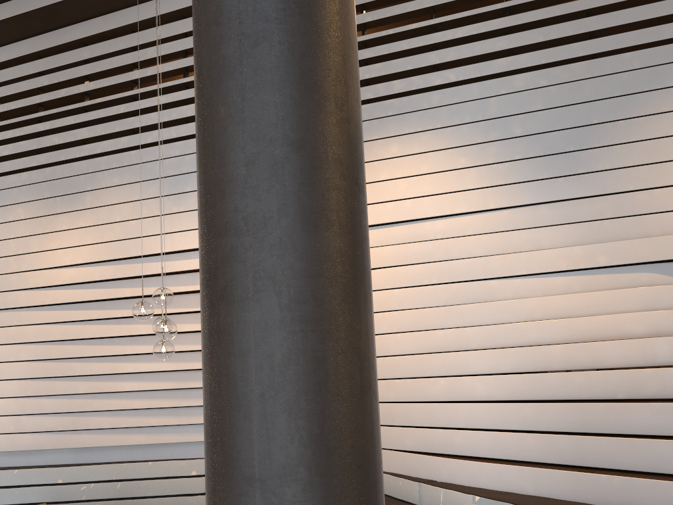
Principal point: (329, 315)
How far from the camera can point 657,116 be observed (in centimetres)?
416

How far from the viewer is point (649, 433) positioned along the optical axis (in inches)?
122

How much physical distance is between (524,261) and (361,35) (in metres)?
4.19

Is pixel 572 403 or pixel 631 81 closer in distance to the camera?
pixel 572 403

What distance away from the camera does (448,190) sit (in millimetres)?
4590

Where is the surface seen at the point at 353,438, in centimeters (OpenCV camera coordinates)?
(5, 24, 111)

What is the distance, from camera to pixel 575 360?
3.72m

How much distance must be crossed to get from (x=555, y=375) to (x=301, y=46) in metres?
3.03

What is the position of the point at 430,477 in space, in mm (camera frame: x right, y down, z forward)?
(707, 1131, 4052)

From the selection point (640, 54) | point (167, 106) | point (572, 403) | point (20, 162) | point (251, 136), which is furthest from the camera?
point (20, 162)

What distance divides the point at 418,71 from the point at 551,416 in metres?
3.01

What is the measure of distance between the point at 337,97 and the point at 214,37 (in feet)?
0.92

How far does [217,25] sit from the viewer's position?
1187 mm

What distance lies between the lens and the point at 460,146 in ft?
15.2

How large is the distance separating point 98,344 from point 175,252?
128cm

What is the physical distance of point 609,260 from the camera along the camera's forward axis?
13.5 feet

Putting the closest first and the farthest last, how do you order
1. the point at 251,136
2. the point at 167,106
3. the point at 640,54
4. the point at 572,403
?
the point at 251,136
the point at 572,403
the point at 640,54
the point at 167,106

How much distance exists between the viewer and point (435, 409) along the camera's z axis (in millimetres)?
4166

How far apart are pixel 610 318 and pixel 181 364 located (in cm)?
380

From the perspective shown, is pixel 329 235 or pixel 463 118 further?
pixel 463 118

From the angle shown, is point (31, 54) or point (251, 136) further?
point (31, 54)

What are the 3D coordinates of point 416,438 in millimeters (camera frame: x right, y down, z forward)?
(637, 904, 4261)

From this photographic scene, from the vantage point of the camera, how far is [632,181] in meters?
4.18
